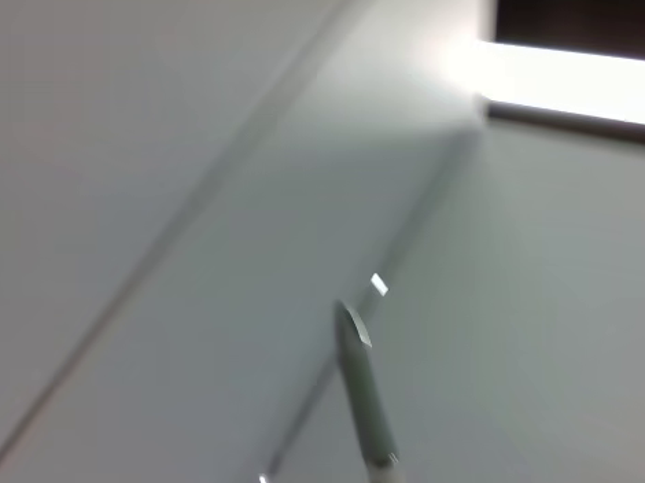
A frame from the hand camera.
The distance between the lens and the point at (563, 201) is 101 cm.
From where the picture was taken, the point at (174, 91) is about 51 cm away.
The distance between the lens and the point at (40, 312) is 46 cm.
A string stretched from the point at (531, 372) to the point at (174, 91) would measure 52 cm.
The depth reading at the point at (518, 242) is 98 cm.
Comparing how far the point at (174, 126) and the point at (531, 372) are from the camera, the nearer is the point at (174, 126).
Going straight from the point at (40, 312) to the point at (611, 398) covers 59 cm.
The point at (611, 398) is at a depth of 83 cm.
